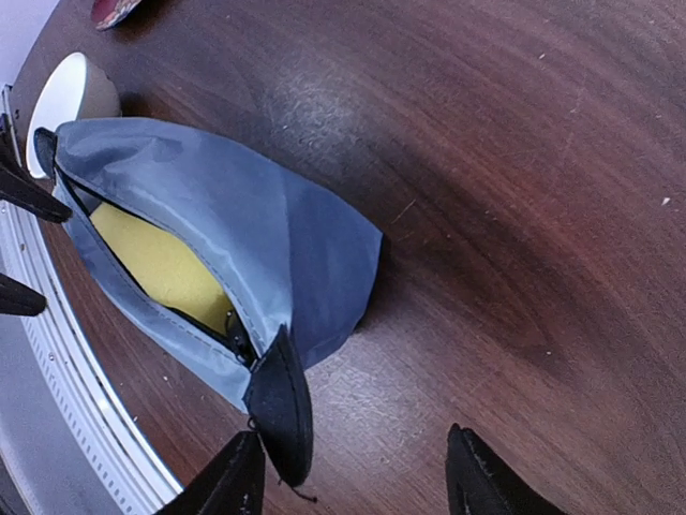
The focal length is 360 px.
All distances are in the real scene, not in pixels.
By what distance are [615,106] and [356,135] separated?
15.3 cm

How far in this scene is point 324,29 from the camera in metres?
0.212

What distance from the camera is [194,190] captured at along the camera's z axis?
0.122 m

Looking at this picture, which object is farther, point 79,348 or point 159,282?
point 79,348

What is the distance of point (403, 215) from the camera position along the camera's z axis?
19.1cm

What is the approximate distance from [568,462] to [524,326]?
8.7 centimetres

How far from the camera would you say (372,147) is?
19.8 centimetres

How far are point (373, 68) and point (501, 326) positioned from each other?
164mm

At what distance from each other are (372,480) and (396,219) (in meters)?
0.155

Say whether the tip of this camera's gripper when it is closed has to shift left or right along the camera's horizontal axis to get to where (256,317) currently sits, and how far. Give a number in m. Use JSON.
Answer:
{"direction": "left", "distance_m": 0.027}

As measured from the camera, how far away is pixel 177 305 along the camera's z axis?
127 mm

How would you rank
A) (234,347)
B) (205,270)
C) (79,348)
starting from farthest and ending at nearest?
(79,348)
(205,270)
(234,347)

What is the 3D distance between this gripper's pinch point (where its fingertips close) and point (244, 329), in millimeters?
48

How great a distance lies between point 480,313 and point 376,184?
89 mm

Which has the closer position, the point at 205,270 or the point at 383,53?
the point at 205,270

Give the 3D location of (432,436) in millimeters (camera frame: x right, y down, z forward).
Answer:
(47, 100, 181)

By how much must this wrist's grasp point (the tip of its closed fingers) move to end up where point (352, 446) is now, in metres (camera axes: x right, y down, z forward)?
(0.001, 0.059, 0.104)

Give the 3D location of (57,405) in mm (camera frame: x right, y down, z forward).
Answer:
(-347, 178, 311)

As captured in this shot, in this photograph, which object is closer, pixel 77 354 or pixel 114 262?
pixel 114 262

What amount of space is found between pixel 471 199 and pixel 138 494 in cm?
38.3

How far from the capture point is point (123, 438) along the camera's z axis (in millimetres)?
266

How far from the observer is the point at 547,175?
167 mm

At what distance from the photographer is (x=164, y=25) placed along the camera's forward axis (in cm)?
27.1

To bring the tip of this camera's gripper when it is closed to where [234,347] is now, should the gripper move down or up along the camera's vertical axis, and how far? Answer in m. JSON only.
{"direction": "up", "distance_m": 0.027}

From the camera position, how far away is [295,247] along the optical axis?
11.8 cm

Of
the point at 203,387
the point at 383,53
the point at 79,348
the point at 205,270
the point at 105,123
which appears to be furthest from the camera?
the point at 79,348

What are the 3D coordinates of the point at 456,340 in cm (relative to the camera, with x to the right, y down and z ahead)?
(5.6, 4.4, 18.0)
